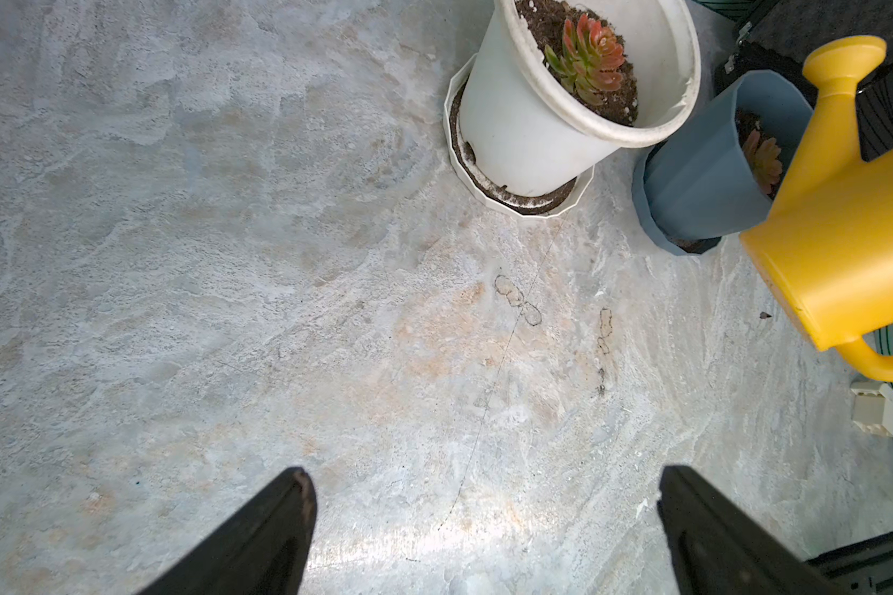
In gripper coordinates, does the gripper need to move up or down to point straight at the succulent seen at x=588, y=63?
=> up
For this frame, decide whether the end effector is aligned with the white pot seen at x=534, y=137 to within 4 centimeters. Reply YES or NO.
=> NO
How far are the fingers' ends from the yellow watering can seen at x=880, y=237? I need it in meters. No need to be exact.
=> 0.24 meters
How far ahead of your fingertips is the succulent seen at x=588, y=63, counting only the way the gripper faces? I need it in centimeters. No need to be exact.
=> 25 centimeters
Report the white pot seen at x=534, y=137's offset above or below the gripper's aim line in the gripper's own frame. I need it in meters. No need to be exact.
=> up 0.06 meters
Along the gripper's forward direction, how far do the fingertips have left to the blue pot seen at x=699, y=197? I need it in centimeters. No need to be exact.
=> 29 centimeters
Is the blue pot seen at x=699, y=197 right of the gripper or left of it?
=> right
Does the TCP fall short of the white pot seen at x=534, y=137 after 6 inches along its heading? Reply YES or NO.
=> YES
